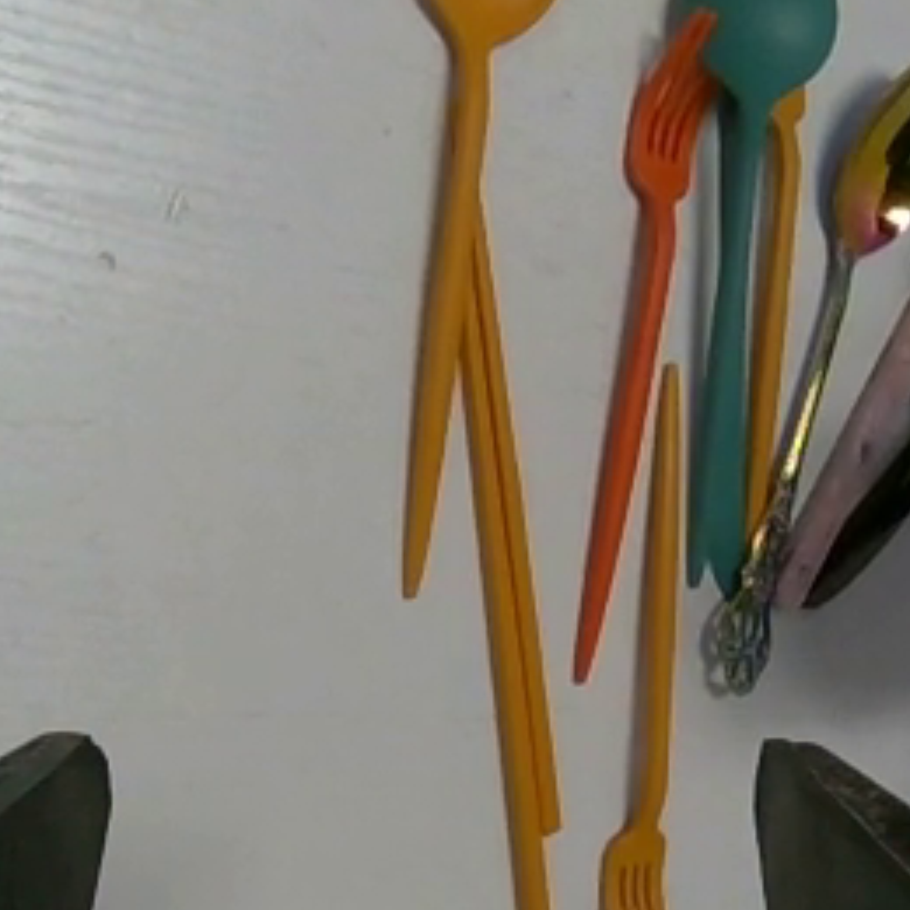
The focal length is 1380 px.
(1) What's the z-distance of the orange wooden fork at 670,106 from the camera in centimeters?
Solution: 36.5 centimetres.
